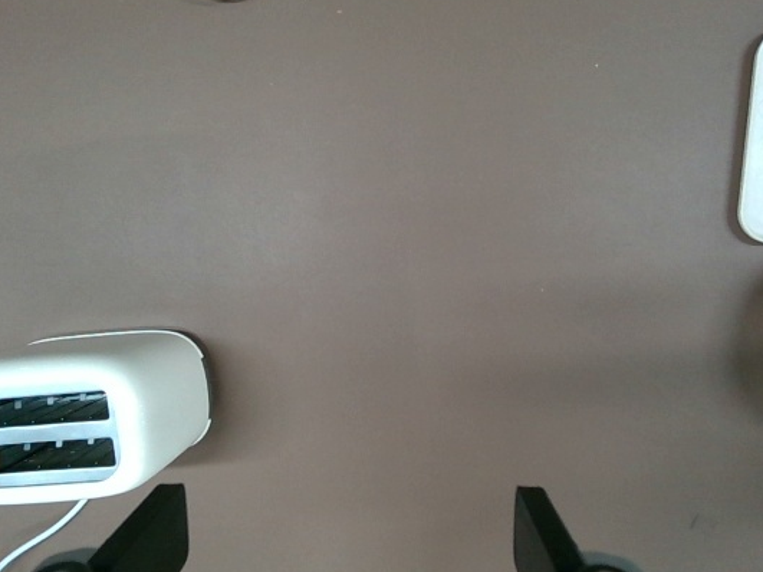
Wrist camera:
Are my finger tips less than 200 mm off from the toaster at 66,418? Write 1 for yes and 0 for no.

0

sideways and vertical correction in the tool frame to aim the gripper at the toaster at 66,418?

270 mm to the left, 62 mm down

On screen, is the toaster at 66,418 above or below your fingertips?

above

